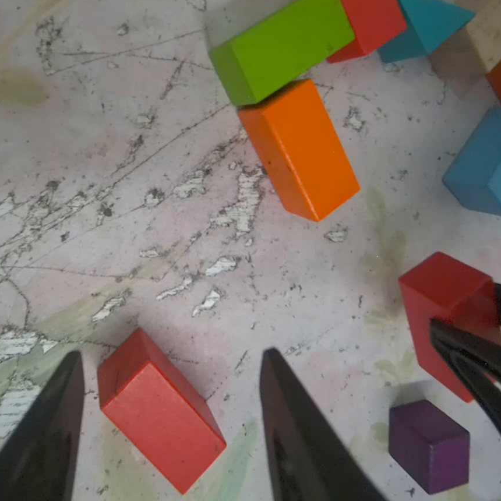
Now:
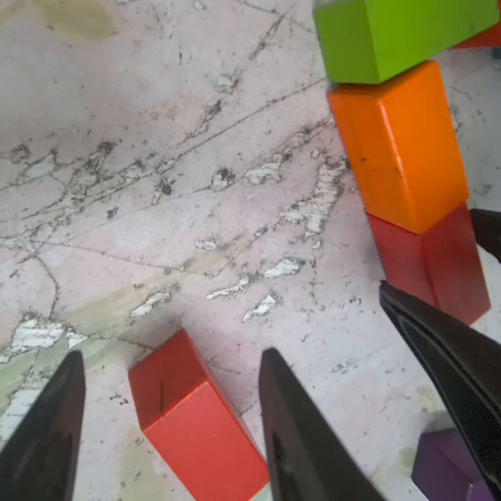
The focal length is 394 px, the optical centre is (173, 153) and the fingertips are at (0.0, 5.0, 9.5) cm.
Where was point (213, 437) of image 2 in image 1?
[176, 422]
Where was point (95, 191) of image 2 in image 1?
[49, 221]
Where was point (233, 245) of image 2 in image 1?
[173, 251]
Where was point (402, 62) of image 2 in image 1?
[274, 84]
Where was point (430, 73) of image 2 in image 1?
[305, 88]
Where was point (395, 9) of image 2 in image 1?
[257, 45]
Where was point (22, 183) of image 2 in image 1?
out of view
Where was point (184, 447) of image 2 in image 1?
[151, 432]
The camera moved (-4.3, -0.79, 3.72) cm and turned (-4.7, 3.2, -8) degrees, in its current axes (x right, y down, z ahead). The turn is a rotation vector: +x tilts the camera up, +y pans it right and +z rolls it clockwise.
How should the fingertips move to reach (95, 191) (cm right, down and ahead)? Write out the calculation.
Same point in image 1: (49, 221)
Lens distortion: small
Corrected for the turn = (49, 221) rotated by (4.7, -3.2, 8) degrees = (19, 170)
Disparity in x = 19 - 95 = -76 px
Pixels from centre = 19 - 173 = -154 px
Depth = (focal length × move right - pixels from centre × move ahead) / disparity = (394 × (-4.3) - (-154) × 3.72) / (-76) = (-1694.2 - (-572.88)) / (-76) = -1121.32 / (-76) = 14.8 cm
Right of the camera = (x - centre x) × depth / focal length = (95 - 173) × 14.8 / 394 = -2.9 cm
Down from the camera = (y - centre y) × depth / focal length = (191 - 153) × 14.8 / 394 = 1.4 cm
From the fingertips = (right, down, depth) - fingertips = (-2.9, 1.4, 14.8) - (0.0, 5.0, 9.5) = (-2.9, -3.6, 5.3) cm
Would the fingertips close on that exact spot? no
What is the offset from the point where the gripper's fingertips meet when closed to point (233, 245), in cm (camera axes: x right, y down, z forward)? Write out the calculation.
Same point in image 1: (173, 251)
Lens distortion: small
Corrected for the turn = (173, 251) rotated by (4.7, -3.2, 8) degrees = (140, 215)
Disparity in x = 140 - 233 = -93 px
Pixels from centre = 140 - 173 = -33 px
Depth = (focal length × move right - pixels from centre × move ahead) / disparity = (394 × (-4.3) - (-33) × 3.72) / (-93) = (-1694.2 - (-122.76)) / (-93) = -1571.44 / (-93) = 16.9 cm
Right of the camera ≈ 2.6 cm
Down from the camera ≈ 3.7 cm
From the fingertips = (right, down, depth) - fingertips = (2.6, 3.7, 16.9) - (0.0, 5.0, 9.5) = (2.6, -1.3, 7.4) cm
Would the fingertips close on that exact spot? no
